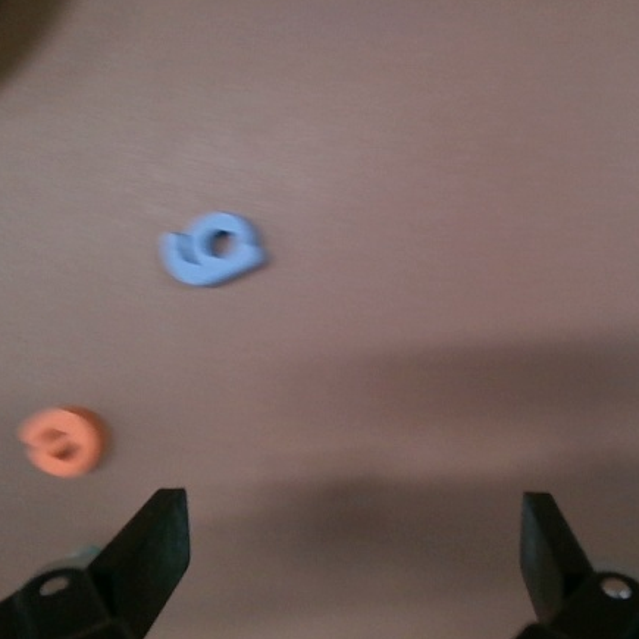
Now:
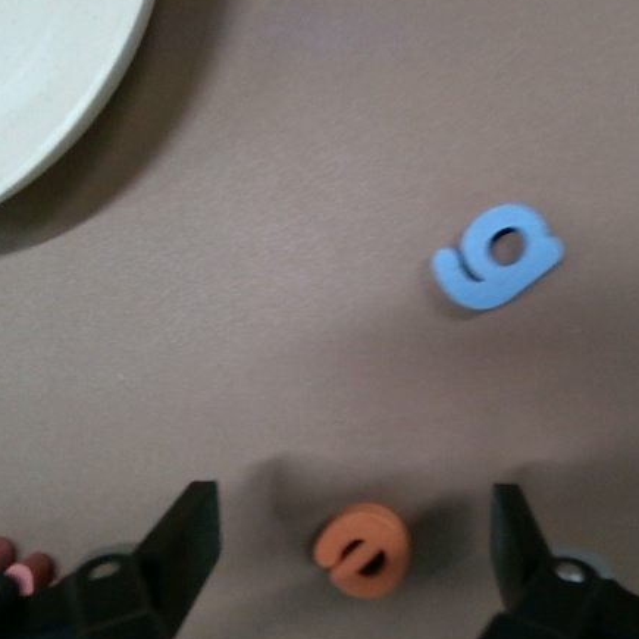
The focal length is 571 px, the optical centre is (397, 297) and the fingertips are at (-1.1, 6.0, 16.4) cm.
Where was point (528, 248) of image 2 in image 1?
[235, 250]
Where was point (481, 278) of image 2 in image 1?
[195, 261]
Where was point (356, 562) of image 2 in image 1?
[54, 447]
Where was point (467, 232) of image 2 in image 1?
[191, 224]
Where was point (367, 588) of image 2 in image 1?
[61, 468]
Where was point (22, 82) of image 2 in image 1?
out of view
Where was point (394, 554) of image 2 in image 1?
[88, 447]
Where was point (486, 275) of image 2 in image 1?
[200, 260]
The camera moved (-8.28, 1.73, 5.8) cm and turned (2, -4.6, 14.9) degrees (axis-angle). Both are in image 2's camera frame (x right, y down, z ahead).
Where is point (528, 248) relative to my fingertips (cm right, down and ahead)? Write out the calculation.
Match in image 1: (235, 250)
Lens distortion: small
With the camera's turn undone = (235, 250) rotated by (-2, 4.6, -14.9) degrees = (279, 307)
Parallax in x = 279 - 528 = -249 px
Pixels from centre = 279 - 397 = -118 px
Depth = (focal length · move right - pixels from centre · move ahead) / parallax = (571 · (-8.28) - (-118) · 5.8) / (-249) = (-4727.88 - (-684.4)) / (-249) = -4043.48 / (-249) = 16.2 cm
Right of the camera = (x - centre x) · depth / focal length = (528 - 397) · 16.2 / 571 = 3.7 cm
Down from the camera = (y - centre y) · depth / focal length = (248 - 297) · 16.2 / 571 = -1.4 cm
From the fingertips = (right, down, depth) - fingertips = (3.7, -1.4, 16.2) - (-1.1, 6.0, 16.4) = (4.8, -7.4, -0.2) cm
Between the fingers? no
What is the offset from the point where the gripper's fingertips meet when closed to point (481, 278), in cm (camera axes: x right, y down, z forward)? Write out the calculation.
Match in image 1: (195, 261)
Lens distortion: small
With the camera's turn undone = (195, 261) rotated by (-2, 4.6, -14.9) degrees = (245, 327)
Parallax in x = 245 - 481 = -236 px
Pixels from centre = 245 - 397 = -152 px
Depth = (focal length · move right - pixels from centre · move ahead) / parallax = (571 · (-8.28) - (-152) · 5.8) / (-236) = (-4727.88 - (-881.6)) / (-236) = -3846.28 / (-236) = 16.3 cm
Right of the camera = (x - centre x) · depth / focal length = (481 - 397) · 16.3 / 571 = 2.4 cm
Down from the camera = (y - centre y) · depth / focal length = (278 - 297) · 16.3 / 571 = -0.5 cm
From the fingertips = (right, down, depth) - fingertips = (2.4, -0.5, 16.3) - (-1.1, 6.0, 16.4) = (3.5, -6.5, -0.1) cm
Between the fingers? no
